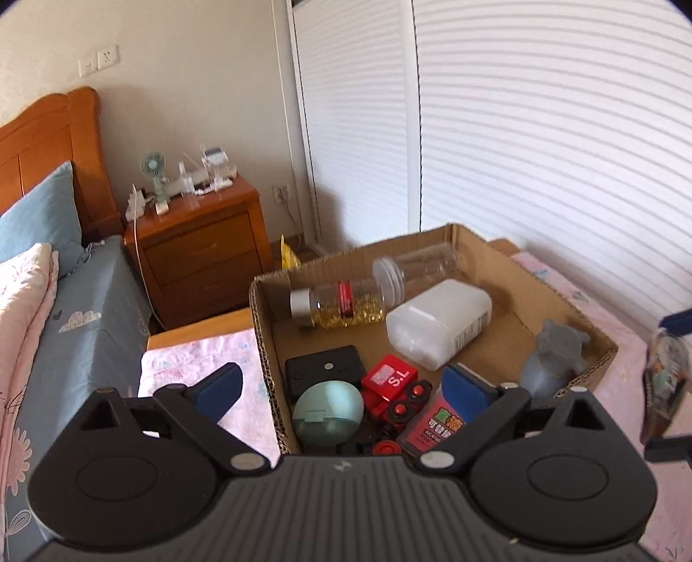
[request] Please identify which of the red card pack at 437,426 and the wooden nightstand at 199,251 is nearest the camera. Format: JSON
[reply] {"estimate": "red card pack"}
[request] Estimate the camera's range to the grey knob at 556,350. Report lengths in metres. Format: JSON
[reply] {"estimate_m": 0.182}
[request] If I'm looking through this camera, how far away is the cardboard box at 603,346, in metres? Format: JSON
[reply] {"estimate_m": 0.190}
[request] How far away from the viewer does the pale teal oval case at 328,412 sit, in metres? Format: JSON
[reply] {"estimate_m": 0.213}
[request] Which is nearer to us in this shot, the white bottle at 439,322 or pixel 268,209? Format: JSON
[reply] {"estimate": "white bottle at 439,322"}
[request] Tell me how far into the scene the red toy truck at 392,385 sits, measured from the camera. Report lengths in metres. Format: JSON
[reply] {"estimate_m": 0.229}
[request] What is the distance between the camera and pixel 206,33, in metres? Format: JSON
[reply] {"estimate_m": 0.901}
